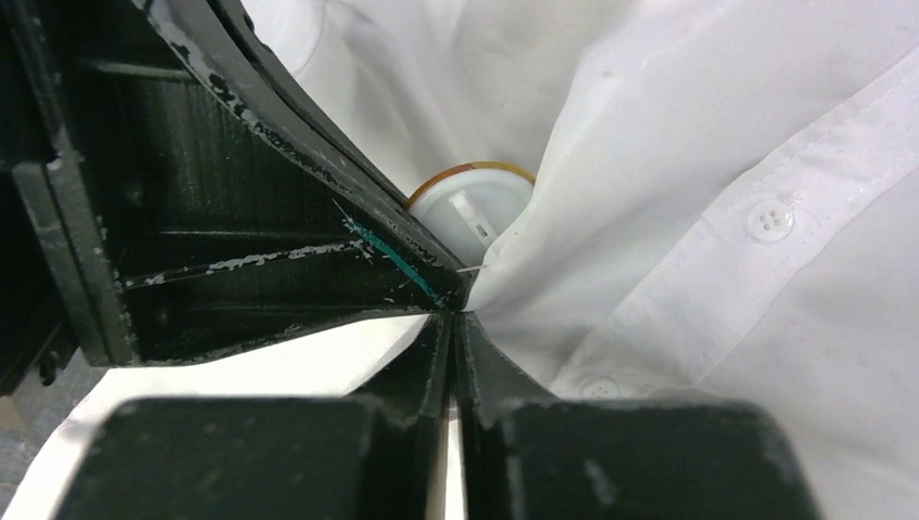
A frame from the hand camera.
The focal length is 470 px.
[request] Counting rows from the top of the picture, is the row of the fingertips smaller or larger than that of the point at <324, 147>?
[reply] larger
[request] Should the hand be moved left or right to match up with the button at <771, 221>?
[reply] right
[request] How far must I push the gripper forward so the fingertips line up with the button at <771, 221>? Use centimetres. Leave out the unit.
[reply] 1.2
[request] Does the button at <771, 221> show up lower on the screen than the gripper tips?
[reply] no
